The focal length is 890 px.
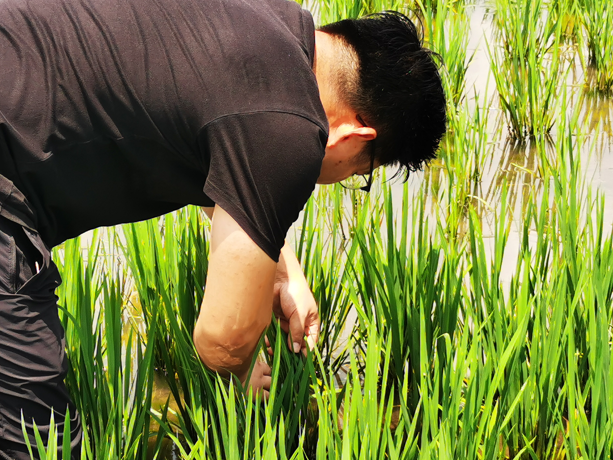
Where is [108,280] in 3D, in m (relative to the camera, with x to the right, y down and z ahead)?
(-0.53, 0.13, 2.33)

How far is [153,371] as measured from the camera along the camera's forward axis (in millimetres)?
1749

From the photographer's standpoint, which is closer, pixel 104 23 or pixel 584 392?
pixel 104 23

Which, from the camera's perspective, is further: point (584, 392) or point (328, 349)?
point (328, 349)

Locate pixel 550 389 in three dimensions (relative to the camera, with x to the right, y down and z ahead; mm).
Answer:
(452, 296, 1665)

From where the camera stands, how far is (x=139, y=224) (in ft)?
6.68

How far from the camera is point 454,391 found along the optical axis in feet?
4.82

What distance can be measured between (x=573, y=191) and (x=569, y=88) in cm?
157

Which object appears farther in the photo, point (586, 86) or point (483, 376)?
point (586, 86)

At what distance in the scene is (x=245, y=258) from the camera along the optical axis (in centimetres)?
136

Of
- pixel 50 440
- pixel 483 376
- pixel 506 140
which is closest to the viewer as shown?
pixel 50 440

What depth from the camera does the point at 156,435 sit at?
6.36 feet

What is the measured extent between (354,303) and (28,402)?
734mm

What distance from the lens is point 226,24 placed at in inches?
54.3

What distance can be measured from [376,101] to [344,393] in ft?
1.76

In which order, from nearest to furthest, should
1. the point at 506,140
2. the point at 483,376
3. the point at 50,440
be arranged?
the point at 50,440 → the point at 483,376 → the point at 506,140

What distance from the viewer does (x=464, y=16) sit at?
11.7 ft

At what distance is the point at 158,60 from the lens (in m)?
1.37

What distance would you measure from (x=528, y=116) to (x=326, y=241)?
1101 millimetres

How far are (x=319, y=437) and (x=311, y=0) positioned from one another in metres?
3.08

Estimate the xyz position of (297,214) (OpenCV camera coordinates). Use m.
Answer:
(-0.02, -0.03, 1.46)

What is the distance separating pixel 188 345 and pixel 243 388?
32 centimetres

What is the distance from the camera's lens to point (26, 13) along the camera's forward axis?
140 cm
